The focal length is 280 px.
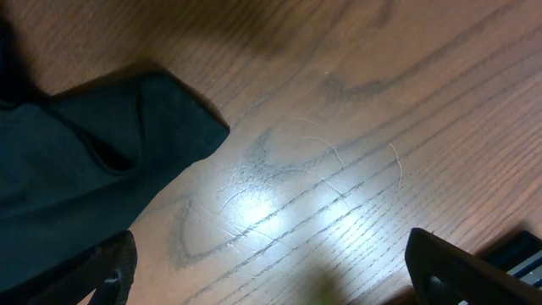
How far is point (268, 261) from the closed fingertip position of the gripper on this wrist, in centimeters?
13.8

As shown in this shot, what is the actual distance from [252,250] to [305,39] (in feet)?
0.523

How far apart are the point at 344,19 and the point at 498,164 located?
0.530ft

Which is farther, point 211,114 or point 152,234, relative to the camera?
point 152,234

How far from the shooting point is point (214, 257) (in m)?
0.218

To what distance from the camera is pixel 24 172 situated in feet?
0.610

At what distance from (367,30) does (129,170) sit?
18.4 centimetres

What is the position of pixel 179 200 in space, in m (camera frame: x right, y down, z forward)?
(-0.066, 0.036, 0.201)

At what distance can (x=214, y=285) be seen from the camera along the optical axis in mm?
225

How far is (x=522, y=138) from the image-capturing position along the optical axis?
0.660 ft

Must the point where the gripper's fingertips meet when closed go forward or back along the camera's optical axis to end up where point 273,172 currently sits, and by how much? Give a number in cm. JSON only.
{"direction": "forward", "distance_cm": 10.4}

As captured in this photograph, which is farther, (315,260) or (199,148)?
(315,260)

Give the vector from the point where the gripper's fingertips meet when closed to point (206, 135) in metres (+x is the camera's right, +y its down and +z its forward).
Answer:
(-0.042, -0.045, 0.093)

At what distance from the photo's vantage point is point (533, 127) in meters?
0.199

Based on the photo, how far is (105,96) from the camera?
0.176 metres

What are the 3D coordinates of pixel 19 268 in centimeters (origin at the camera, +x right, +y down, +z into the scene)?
(-18.8, 8.8, 20.5)

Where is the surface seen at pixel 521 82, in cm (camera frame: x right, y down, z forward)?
(17.5, -4.8, 18.9)

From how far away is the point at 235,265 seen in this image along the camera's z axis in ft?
0.724

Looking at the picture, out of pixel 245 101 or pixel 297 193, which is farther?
pixel 297 193

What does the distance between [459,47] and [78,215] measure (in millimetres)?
287

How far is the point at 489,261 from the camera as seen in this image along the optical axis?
22.8 cm

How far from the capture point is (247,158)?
0.195 metres

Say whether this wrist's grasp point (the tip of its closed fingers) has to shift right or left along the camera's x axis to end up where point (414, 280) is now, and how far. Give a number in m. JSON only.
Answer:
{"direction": "right", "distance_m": 0.049}

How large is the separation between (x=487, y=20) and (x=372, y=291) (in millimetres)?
220

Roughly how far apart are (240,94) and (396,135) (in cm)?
11.4
